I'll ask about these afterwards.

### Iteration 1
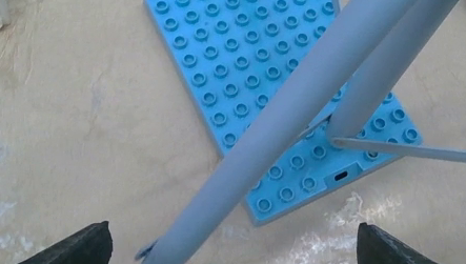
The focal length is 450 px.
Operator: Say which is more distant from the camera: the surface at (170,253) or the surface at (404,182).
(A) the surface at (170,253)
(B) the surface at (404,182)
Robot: (B) the surface at (404,182)
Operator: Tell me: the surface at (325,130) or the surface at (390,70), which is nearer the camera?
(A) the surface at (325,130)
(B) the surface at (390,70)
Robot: (B) the surface at (390,70)
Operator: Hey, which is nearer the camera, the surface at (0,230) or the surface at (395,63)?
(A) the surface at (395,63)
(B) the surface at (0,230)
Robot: (A) the surface at (395,63)

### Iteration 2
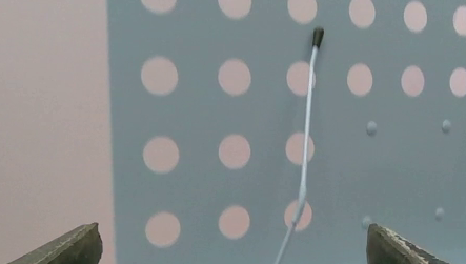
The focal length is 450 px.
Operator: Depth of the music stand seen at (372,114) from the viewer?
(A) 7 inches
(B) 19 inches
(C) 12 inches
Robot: (C) 12 inches
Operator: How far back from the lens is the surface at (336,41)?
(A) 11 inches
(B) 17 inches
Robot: (A) 11 inches
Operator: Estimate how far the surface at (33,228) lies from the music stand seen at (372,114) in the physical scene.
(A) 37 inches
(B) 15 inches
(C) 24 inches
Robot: (C) 24 inches
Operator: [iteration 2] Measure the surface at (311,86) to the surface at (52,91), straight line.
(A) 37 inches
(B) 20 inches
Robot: (B) 20 inches
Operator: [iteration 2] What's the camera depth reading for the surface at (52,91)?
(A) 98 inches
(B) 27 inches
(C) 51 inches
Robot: (B) 27 inches
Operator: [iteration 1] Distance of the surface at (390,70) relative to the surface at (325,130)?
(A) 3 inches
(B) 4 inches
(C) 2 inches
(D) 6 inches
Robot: (B) 4 inches
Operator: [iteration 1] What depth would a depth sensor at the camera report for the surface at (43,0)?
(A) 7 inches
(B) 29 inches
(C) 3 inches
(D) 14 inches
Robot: (D) 14 inches
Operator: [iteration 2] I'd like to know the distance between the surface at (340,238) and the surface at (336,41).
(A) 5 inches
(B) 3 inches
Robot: (A) 5 inches
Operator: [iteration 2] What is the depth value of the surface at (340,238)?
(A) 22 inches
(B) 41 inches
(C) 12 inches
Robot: (C) 12 inches
